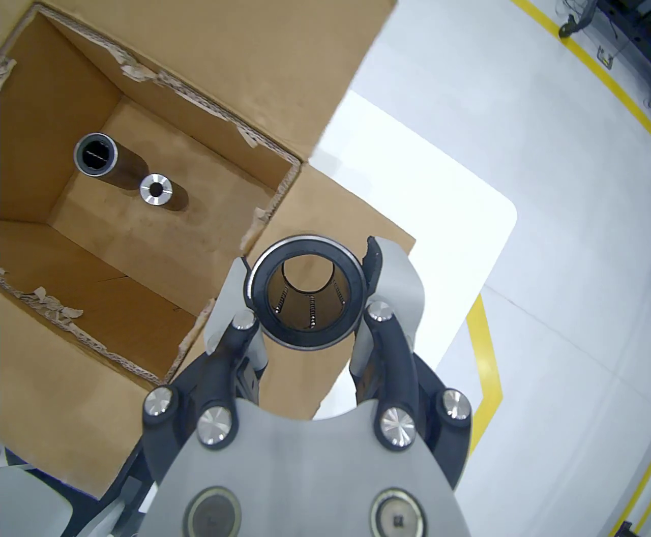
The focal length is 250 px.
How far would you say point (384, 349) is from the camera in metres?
0.075

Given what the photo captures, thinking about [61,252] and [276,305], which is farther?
[61,252]

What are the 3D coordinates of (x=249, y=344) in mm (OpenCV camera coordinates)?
(-24, 32, 88)

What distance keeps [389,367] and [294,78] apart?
0.645ft

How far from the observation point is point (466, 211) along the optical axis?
388 mm

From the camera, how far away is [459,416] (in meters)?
0.066

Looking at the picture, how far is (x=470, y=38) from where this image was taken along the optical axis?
1024 millimetres

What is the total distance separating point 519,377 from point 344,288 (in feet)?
4.620

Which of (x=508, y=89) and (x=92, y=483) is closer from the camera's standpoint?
(x=92, y=483)

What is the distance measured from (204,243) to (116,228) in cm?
12.3

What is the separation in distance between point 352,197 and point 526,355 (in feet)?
4.402

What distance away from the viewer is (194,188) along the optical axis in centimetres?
34.2

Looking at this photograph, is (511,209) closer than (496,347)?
Yes

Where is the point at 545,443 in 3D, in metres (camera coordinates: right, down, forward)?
(1.167, 0.935, 1.060)

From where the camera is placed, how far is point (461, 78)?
1.013m

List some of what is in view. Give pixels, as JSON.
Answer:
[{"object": "metal sleeve", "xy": [311, 311]}]

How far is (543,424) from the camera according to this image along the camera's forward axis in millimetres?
1052

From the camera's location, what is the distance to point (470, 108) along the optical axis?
1.014 metres
